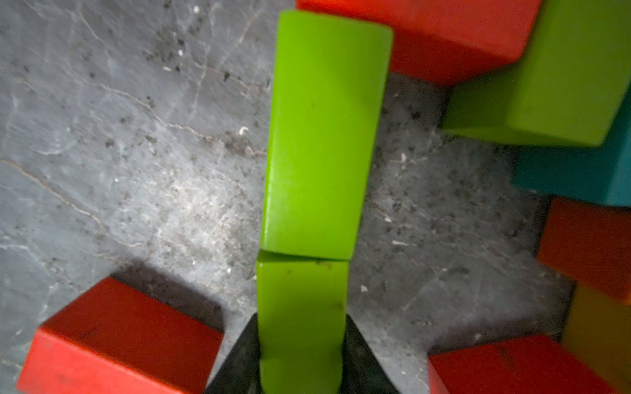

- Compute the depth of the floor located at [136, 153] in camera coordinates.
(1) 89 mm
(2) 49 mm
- (1) 89 mm
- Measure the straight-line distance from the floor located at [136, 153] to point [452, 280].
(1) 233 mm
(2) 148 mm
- (2) 148 mm
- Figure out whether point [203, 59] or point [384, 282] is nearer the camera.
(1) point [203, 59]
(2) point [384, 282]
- (1) point [203, 59]
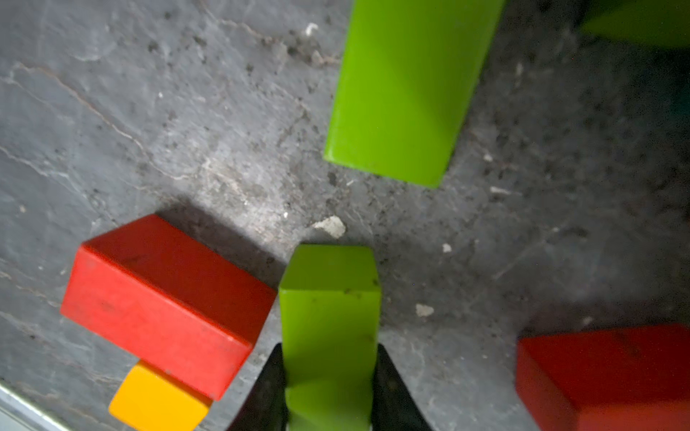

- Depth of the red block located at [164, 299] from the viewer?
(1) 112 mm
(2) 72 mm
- (2) 72 mm
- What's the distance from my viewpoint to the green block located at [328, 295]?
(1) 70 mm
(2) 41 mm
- (1) 70 mm
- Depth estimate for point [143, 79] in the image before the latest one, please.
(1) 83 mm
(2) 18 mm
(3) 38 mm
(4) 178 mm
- (1) 83 mm
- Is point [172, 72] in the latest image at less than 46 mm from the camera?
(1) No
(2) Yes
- (1) No
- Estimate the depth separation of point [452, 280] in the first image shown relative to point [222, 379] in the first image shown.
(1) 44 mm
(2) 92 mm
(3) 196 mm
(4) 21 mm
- (1) 44 mm
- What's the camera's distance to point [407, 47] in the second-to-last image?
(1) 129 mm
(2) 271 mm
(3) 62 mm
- (3) 62 mm
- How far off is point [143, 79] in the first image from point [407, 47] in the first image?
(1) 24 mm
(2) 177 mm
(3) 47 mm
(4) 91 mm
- (4) 91 mm
